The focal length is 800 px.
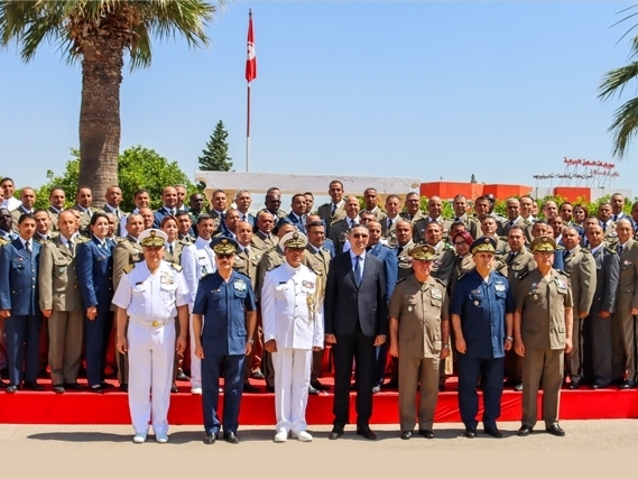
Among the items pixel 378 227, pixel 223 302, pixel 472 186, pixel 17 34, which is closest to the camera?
pixel 223 302

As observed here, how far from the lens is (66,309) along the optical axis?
338 inches

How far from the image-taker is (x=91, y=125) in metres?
13.3

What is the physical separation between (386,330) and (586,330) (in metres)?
2.87

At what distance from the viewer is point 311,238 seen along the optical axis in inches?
342

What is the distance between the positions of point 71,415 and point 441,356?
153 inches

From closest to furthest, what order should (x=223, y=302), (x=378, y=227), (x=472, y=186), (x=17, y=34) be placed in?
(x=223, y=302) → (x=378, y=227) → (x=17, y=34) → (x=472, y=186)

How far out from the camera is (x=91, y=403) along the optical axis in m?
8.46

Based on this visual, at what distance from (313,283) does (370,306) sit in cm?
63

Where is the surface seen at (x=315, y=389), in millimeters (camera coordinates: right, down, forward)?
(-37, 1641, 8782)

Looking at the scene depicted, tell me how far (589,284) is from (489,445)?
2420mm

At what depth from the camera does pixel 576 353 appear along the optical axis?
940 cm

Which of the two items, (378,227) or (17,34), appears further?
(17,34)

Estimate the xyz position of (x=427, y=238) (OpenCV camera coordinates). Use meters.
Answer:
(1.22, -0.01, 8.98)

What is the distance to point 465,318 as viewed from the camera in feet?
26.9

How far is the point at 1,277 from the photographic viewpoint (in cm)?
845

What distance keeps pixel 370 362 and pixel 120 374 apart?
9.11ft

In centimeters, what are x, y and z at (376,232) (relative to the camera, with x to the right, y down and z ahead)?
(65, -8, 915)

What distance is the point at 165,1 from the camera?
13.2 m

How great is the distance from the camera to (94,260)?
866cm

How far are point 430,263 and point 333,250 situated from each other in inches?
71.1

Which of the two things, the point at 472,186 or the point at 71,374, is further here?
the point at 472,186
